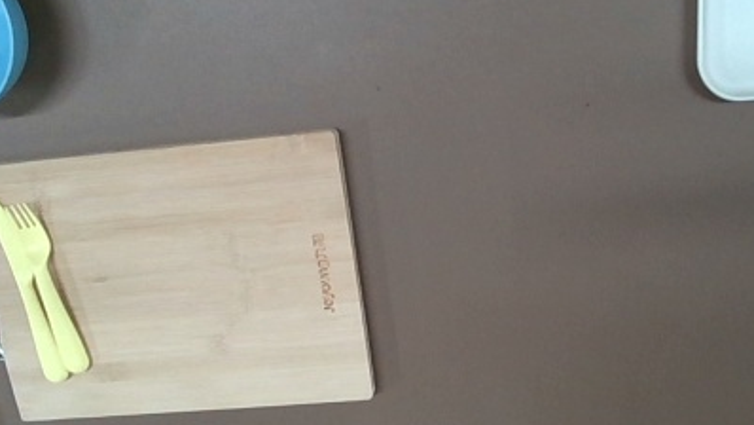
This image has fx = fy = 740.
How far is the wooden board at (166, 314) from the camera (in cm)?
66.9
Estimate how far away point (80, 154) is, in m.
0.618
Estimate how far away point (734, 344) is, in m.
0.632
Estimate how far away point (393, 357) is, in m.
0.651
